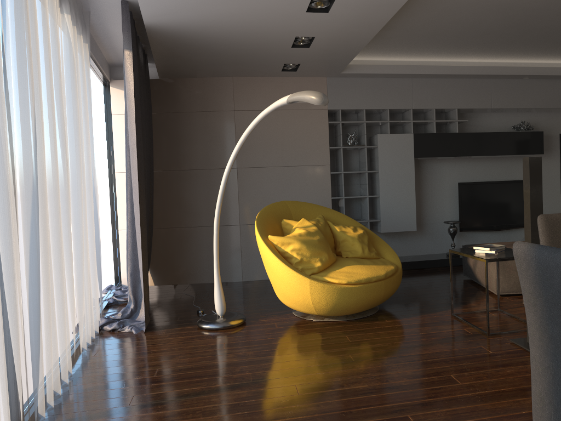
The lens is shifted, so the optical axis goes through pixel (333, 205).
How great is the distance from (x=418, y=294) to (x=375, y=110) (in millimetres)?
2605

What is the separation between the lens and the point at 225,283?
588 cm

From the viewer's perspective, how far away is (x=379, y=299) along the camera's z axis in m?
4.06

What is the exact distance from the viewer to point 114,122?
5.79m

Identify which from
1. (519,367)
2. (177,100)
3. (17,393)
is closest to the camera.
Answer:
(17,393)

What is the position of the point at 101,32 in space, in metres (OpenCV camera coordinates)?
(-2.22, -1.66, 4.61)

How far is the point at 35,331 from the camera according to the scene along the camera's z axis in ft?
7.60

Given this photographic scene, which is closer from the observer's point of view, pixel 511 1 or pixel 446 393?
pixel 446 393

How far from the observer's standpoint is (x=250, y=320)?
4.16m

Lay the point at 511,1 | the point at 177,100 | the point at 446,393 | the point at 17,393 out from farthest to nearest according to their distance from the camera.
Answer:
the point at 177,100 → the point at 511,1 → the point at 446,393 → the point at 17,393

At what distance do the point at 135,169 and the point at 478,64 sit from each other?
4582 millimetres

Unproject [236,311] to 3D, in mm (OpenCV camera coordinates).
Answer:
(-903, 984, 4501)

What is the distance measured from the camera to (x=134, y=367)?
314 cm

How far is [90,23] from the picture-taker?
13.4 ft

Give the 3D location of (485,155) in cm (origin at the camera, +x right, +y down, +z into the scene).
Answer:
(206, -68, 655)

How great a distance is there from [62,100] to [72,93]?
402 millimetres

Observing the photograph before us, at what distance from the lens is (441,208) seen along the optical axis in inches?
270

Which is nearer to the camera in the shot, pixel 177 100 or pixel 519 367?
pixel 519 367

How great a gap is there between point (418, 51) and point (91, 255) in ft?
13.6

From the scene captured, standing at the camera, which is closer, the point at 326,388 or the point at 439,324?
the point at 326,388

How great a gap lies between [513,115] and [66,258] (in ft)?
20.0

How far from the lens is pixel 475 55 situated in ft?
19.7

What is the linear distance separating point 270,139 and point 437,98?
2273 mm
